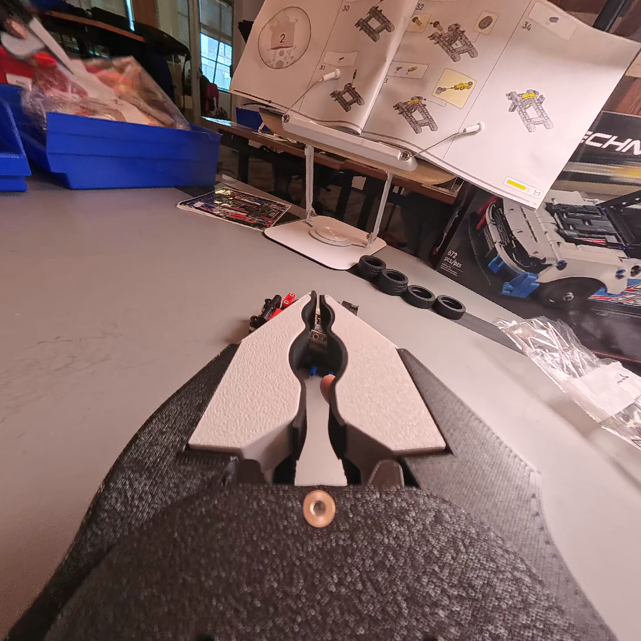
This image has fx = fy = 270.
Compute the depth of pixel [232, 339] in camera coordinates. Don't use digits.
Answer:
Two hundred fifty-one millimetres.
Distance of pixel [127, 163] from the lens? Don't use digits.
Answer:
Four hundred fifty-five millimetres.
Seen from the camera, which is farther off, pixel [205, 382] or pixel [48, 461]?
Answer:
Pixel [48, 461].
Give the depth of pixel [82, 63] relative to the camera. Don't use digits.
Answer:
Four hundred fifty-five millimetres.
Between pixel [82, 63] and pixel [576, 294], how far is it? Don't use digits.
Answer:
Eight hundred sixty-four millimetres.
